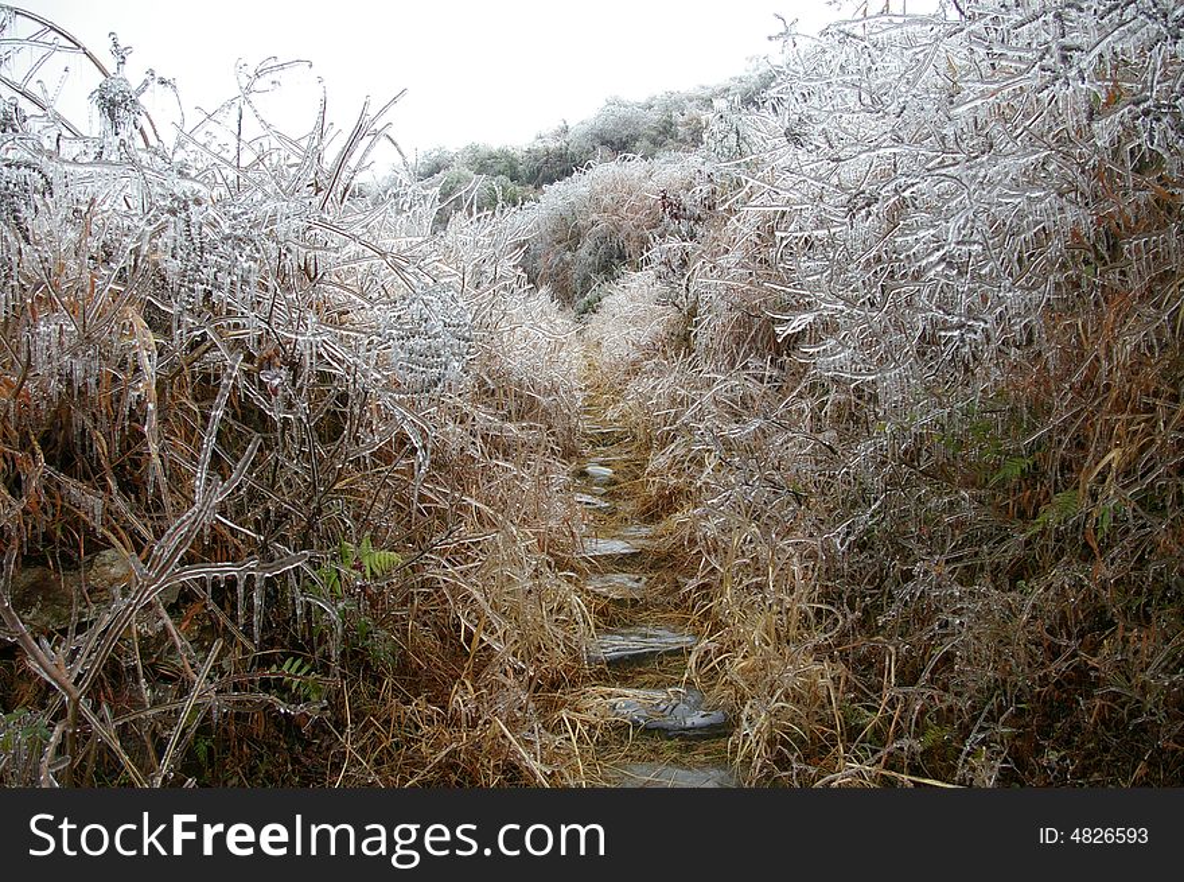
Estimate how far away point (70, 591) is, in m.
2.295
